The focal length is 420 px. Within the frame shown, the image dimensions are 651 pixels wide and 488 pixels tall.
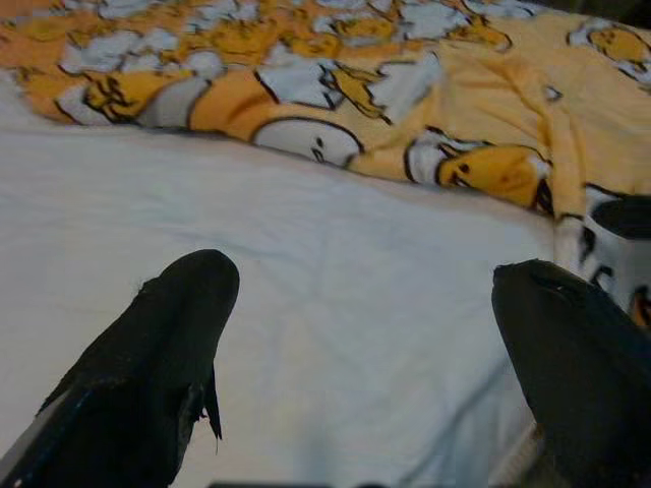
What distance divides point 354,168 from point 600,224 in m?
0.22

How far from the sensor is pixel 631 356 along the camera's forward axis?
0.06 metres

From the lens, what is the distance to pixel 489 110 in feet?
1.51

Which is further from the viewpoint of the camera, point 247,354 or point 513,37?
point 513,37

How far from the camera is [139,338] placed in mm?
64

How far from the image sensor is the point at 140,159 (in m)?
0.44

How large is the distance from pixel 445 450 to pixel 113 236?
0.31 meters

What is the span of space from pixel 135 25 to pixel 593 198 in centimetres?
75.6

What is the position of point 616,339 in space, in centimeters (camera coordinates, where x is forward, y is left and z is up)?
(6.3, -4.5, -1.5)

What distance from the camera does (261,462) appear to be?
235mm

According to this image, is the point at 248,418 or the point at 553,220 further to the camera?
the point at 553,220

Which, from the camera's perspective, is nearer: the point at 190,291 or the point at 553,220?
the point at 190,291

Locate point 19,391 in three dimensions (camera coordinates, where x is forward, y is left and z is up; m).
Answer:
(0.263, 0.197, -0.095)

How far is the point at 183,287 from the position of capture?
0.255 feet

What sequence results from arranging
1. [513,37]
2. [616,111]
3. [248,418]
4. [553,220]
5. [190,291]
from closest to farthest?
1. [190,291]
2. [248,418]
3. [553,220]
4. [616,111]
5. [513,37]

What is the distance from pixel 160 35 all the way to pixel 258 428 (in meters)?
0.67

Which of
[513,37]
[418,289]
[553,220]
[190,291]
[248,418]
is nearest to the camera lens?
[190,291]

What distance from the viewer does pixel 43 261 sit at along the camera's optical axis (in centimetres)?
34.0

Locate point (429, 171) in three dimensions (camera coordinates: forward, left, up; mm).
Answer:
(389, -96, 68)

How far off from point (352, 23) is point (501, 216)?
0.51 metres

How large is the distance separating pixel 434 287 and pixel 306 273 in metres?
0.10

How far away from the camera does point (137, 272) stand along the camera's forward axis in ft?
1.09

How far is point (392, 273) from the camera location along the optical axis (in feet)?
1.08
